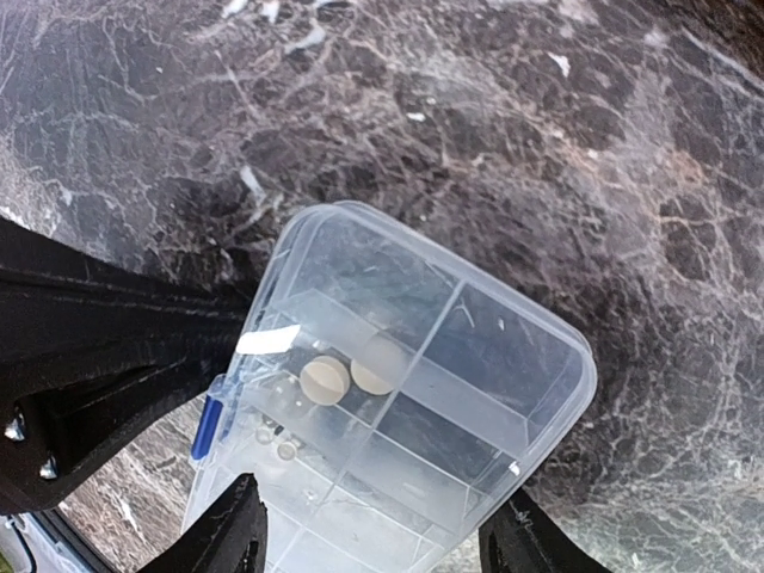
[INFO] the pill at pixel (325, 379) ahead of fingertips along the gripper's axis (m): 0.02
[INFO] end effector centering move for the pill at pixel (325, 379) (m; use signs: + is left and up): [0.01, 0.02]
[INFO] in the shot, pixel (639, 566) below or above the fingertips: below
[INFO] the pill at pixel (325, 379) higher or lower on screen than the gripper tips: higher
